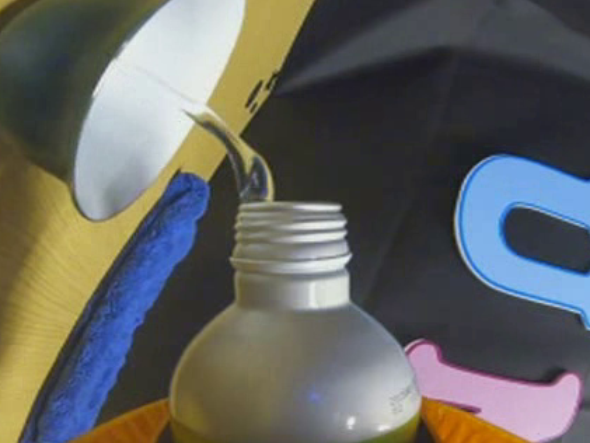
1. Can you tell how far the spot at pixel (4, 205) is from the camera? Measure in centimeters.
14.3 centimeters
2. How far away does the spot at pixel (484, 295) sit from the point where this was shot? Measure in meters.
0.537 meters
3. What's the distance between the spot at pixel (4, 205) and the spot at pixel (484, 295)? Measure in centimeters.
54.4 centimeters
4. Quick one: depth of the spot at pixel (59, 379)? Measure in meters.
0.274 meters
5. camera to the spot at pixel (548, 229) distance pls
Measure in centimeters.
57.2 centimeters
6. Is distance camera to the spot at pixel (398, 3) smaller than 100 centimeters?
yes
